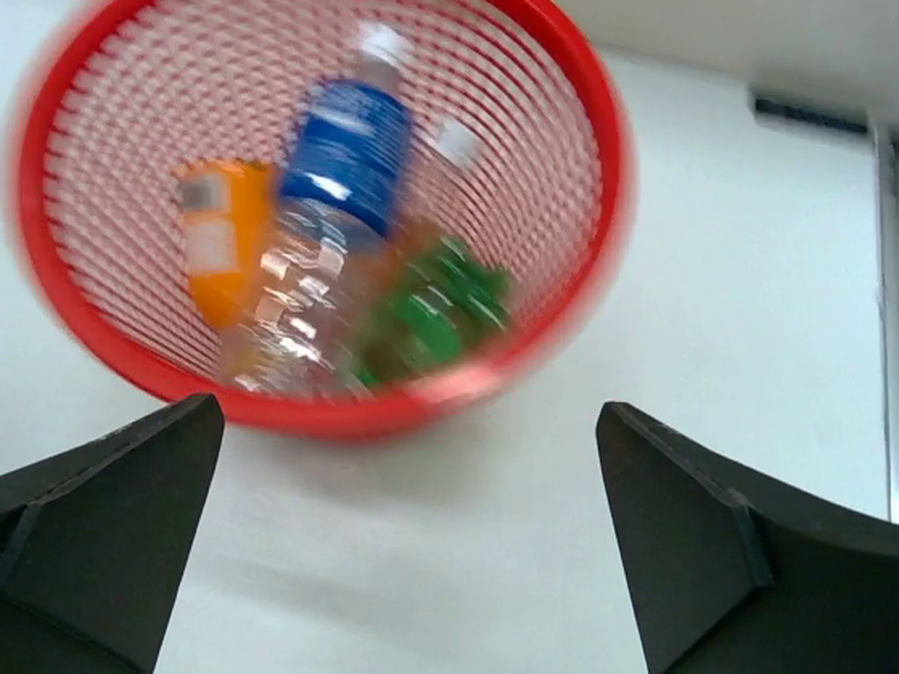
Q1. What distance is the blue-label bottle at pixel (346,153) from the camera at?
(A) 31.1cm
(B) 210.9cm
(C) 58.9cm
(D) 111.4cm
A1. A

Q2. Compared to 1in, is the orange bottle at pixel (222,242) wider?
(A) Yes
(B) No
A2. A

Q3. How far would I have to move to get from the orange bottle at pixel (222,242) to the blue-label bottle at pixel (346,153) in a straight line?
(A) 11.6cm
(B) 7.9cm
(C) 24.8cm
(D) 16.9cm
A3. B

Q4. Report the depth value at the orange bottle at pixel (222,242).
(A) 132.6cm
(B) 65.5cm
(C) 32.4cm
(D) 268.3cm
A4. C

